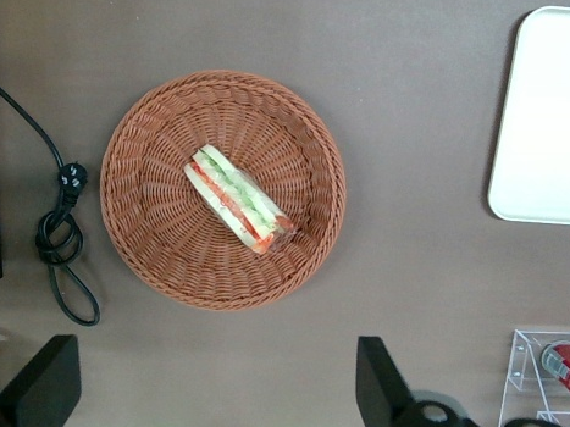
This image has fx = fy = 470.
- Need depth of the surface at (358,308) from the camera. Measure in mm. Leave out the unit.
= 667
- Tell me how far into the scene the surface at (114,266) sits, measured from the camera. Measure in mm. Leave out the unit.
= 634
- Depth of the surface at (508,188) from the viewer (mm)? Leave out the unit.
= 627
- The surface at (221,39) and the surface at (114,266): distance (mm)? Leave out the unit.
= 331
